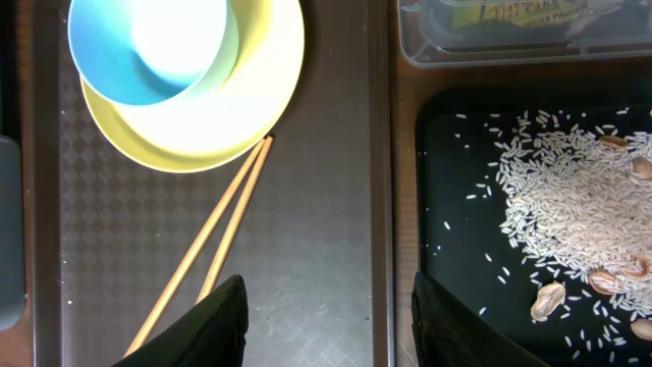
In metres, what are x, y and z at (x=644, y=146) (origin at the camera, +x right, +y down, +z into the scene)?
(0.205, -0.023, 0.209)

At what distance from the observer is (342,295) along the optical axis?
24.4 centimetres

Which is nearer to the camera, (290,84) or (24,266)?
(290,84)

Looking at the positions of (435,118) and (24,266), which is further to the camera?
(24,266)

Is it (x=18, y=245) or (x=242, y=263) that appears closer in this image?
(x=242, y=263)

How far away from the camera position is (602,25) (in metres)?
0.203

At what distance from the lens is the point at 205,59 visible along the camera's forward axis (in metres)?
0.264

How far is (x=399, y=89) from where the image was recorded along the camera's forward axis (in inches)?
9.32

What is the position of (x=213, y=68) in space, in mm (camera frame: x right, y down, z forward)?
(-73, -76, 221)

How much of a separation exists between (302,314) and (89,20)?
266 millimetres

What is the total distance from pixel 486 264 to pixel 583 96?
0.128 meters

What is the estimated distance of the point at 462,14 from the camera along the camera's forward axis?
22.1 cm

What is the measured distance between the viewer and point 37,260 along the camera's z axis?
293 millimetres

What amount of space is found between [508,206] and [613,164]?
6.8 cm

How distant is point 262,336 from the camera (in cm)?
25.6

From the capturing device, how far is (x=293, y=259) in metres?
0.252

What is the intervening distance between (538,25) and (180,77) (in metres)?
0.257

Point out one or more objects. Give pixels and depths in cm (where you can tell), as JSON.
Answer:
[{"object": "black tray", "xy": [458, 153], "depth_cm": 23.0}, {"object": "wrapper", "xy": [530, 11]}]
